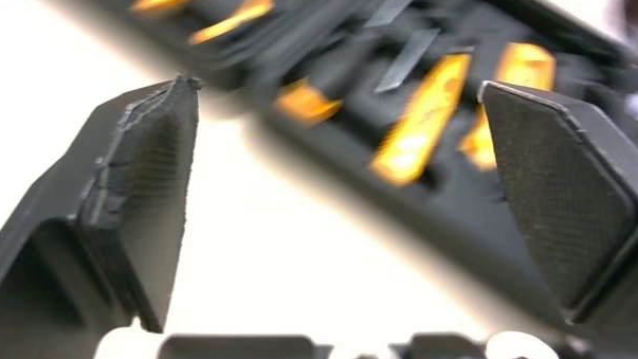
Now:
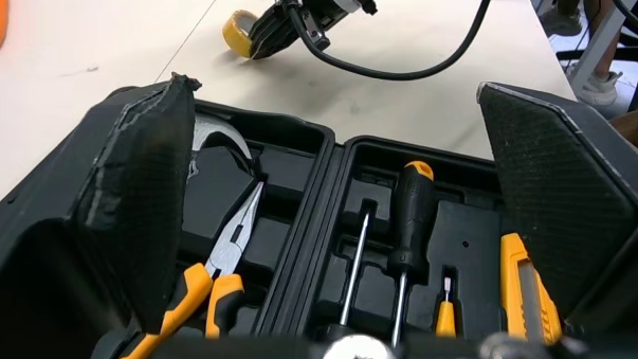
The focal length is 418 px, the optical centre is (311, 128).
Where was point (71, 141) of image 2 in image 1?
on the gripper
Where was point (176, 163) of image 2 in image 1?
on the gripper
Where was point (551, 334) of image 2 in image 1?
hidden
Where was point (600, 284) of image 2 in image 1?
on the gripper
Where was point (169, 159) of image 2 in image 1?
on the gripper
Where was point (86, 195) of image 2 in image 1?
on the gripper
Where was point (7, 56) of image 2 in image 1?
out of view
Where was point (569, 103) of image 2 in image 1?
on the gripper
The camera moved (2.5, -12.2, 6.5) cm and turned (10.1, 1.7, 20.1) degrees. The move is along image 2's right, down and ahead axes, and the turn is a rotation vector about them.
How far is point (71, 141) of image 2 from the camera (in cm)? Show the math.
Match in image 1: it moves with the camera, so can't triangulate
Depth ≈ 6.3 cm
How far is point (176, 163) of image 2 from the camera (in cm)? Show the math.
Match in image 1: it moves with the camera, so can't triangulate
Depth ≈ 8.1 cm
